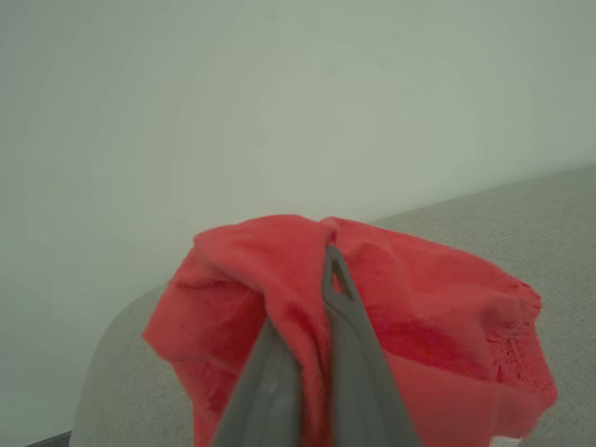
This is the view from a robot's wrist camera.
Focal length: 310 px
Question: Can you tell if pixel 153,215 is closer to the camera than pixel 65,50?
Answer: no

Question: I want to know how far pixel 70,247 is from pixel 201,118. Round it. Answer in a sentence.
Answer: From pixel 70,247 to pixel 201,118 it is 9 inches.

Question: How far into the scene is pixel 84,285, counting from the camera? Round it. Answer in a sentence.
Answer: Pixel 84,285 is at a depth of 17 inches.

